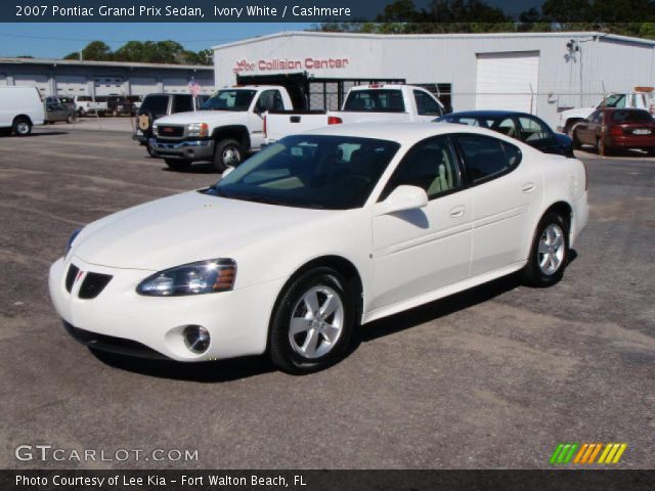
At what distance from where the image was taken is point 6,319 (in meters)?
5.91

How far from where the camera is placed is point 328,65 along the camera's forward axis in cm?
4153

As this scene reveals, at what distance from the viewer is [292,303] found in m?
4.54

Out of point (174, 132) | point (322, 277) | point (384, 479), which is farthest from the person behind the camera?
point (174, 132)

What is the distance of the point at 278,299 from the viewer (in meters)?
4.49

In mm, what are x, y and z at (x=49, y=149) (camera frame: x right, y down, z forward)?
(-9394, -3235, 24828)

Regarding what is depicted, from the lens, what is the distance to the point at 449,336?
5.46 m

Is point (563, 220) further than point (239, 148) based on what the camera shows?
No

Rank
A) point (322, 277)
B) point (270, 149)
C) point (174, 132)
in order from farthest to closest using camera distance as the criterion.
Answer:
point (174, 132) → point (270, 149) → point (322, 277)

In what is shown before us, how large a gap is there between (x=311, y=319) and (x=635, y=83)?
3829cm

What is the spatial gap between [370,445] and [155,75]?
233 ft

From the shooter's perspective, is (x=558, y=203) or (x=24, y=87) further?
(x=24, y=87)

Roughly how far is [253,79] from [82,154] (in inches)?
227

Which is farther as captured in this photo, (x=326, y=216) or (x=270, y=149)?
(x=270, y=149)

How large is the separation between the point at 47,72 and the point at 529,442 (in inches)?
2563

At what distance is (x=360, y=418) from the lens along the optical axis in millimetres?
4086

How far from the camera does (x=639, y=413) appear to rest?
4.16 m

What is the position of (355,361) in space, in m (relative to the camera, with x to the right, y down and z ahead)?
(0.19, 0.79, 4.97)

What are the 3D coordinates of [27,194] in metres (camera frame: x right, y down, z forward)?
(-5.40, -0.91, 13.20)

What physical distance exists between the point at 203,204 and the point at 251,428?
1991 mm

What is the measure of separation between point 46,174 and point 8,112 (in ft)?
61.6

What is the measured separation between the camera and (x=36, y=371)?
4828 mm

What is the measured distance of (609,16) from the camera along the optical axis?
251 ft
